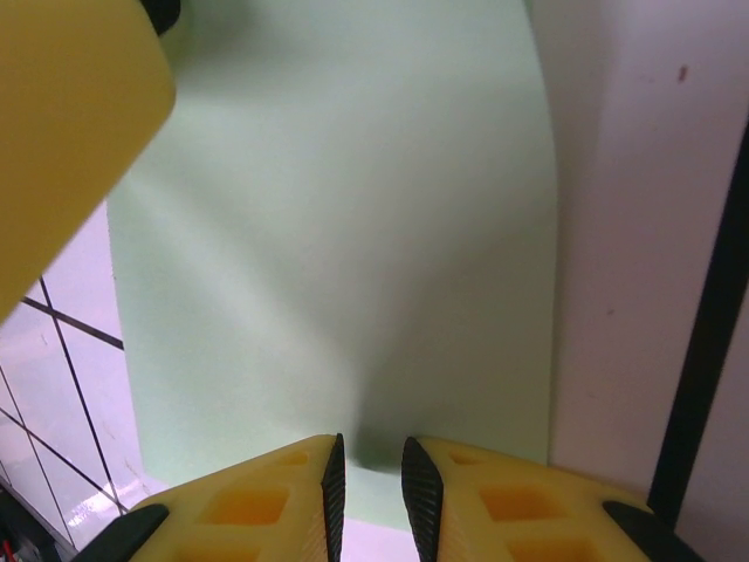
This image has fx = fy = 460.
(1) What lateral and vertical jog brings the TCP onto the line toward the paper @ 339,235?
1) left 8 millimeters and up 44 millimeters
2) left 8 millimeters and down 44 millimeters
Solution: 1
